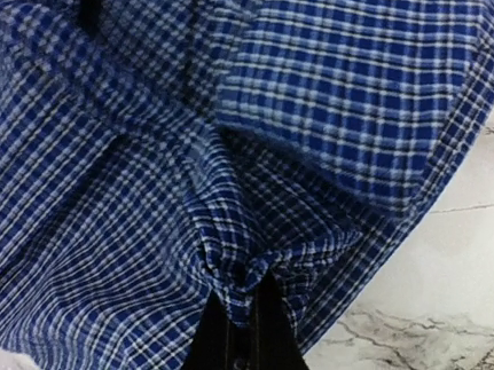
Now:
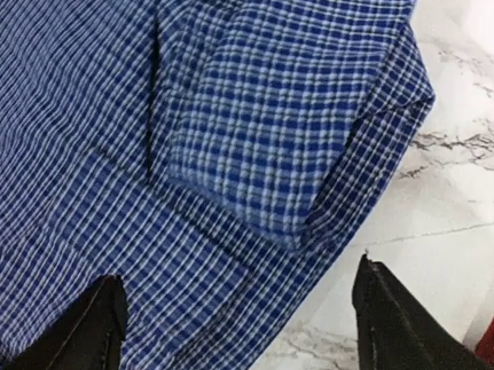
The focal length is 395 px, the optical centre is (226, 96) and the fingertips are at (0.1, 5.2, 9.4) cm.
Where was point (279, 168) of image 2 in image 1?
[382, 106]
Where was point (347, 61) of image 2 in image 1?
out of view
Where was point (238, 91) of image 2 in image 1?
[322, 6]
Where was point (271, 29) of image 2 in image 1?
out of view
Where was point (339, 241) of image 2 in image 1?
[423, 206]
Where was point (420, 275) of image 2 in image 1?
out of view
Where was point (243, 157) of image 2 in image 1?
[333, 89]
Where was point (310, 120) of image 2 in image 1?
[420, 45]
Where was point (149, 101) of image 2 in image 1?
[190, 24]
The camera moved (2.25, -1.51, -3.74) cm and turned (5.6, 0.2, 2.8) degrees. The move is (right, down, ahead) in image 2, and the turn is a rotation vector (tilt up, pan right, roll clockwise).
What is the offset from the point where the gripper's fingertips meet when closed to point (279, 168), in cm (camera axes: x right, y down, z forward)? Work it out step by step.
Match in image 1: (382, 106)
Lens distortion: small
With the camera's turn undone = (382, 106) rotated by (-5.6, -0.2, -2.8) degrees = (383, 137)
Parallax in x = 383 − 279 = 104 px
Pixels from centre = 383 − 226 = 157 px
Depth = (focal length × move right − pixels from centre × move ahead) / parallax = (395 × 2.25 − 157 × (-3.74)) / 104 = (888.75 − (-587.18)) / 104 = 1475.93 / 104 = 14.2 cm
Right of the camera = (x − centre x) × depth / focal length = (279 − 226) × 14.2 / 395 = 1.9 cm
Down from the camera = (y − centre y) × depth / focal length = (168 − 96) × 14.2 / 395 = 2.6 cm
Offset = (right, down, depth) − fingertips = (1.9, 2.6, 14.2) − (0.1, 5.2, 9.4) = (1.8, -2.6, 4.8) cm
Between the fingers? no
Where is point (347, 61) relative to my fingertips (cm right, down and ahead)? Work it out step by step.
Match in image 1: out of view, so can't triangulate
Depth ≈ 14.4 cm
Right of the camera ≈ 4.6 cm
Down from the camera ≈ -1.3 cm
Offset = (right, down, depth) − fingertips = (4.6, -1.3, 14.4) − (0.1, 5.2, 9.4) = (4.5, -6.5, 5.0) cm
Between the fingers? no
